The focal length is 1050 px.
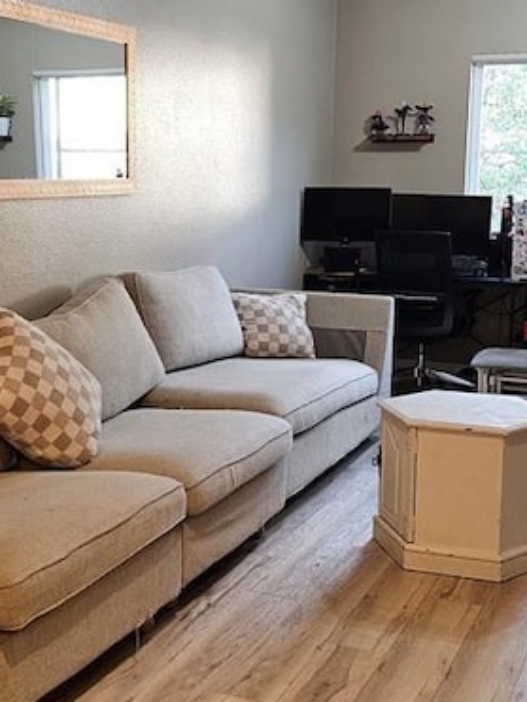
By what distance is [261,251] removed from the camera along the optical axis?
597cm

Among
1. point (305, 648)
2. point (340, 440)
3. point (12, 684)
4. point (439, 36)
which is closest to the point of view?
point (12, 684)

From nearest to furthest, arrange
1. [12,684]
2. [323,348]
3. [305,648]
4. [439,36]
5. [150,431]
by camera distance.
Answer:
1. [12,684]
2. [305,648]
3. [150,431]
4. [323,348]
5. [439,36]

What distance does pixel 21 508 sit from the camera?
8.70ft

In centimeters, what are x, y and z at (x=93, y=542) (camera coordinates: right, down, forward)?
(-42, 47, 255)

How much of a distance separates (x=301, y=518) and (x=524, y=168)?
329 centimetres

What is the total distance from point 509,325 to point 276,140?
1.84m

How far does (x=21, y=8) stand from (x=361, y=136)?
3426 mm

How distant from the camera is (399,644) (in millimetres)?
2985

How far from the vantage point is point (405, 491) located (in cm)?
356

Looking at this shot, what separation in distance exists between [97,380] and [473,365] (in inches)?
101

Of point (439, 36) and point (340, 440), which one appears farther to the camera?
point (439, 36)

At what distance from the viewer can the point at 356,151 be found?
6832mm

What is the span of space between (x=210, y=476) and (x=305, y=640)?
56cm

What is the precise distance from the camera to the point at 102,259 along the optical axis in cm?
438

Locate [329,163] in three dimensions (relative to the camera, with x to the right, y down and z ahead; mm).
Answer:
(429, -1226, 6855)

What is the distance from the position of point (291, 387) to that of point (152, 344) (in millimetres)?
584

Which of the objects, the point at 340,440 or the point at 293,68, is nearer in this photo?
the point at 340,440

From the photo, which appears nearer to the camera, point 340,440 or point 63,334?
point 63,334

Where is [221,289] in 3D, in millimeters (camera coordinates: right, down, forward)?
(-196, -286, 4891)

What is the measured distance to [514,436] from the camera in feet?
11.0

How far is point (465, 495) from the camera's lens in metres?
3.44

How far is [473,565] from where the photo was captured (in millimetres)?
3458
